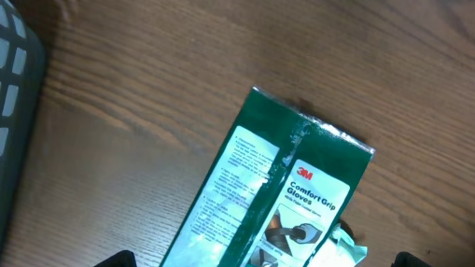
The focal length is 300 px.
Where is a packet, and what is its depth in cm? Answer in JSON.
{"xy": [289, 165], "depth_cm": 29.9}
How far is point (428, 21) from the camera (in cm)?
32.8
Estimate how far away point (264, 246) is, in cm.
29.4
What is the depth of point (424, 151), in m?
0.33
